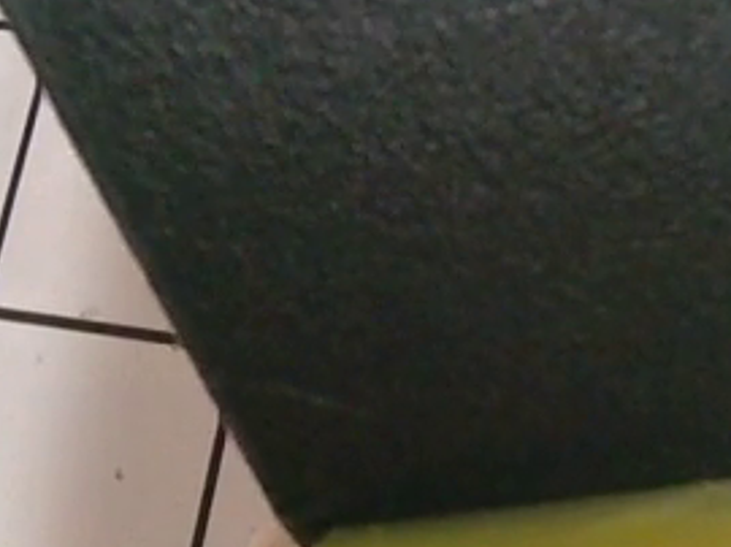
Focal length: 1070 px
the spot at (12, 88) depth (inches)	15
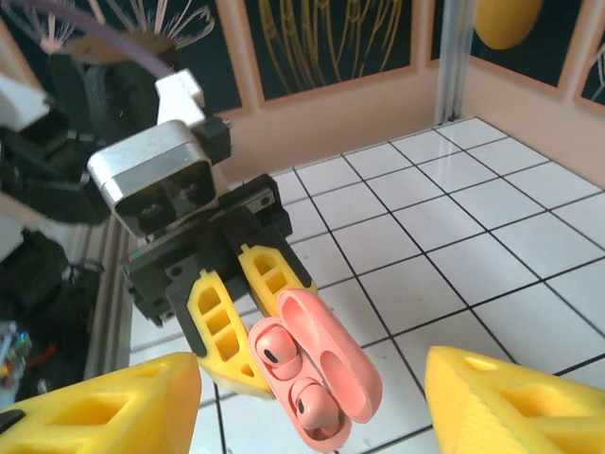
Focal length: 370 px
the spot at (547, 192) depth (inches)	22
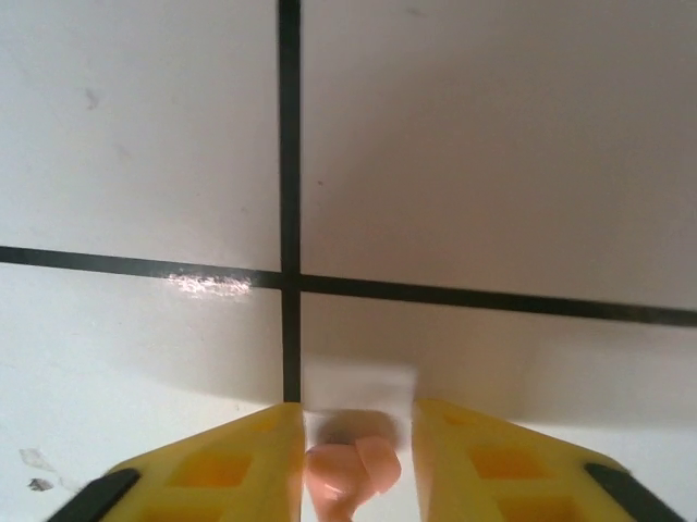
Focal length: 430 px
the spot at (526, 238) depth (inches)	3
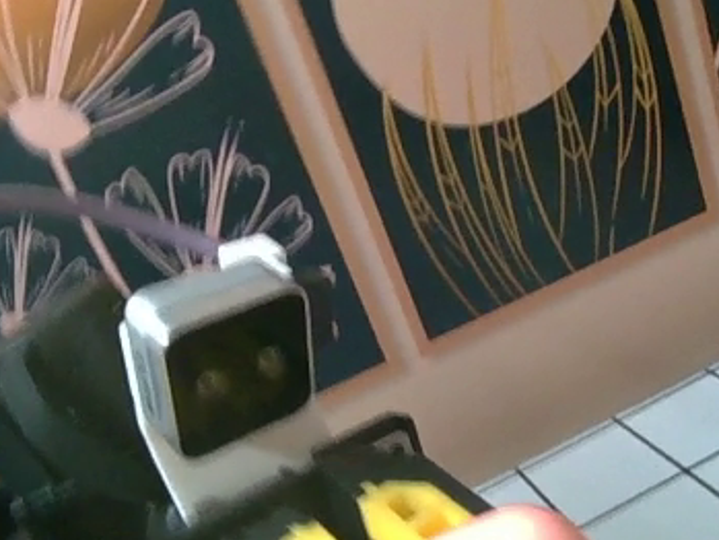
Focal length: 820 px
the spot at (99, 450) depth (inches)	11
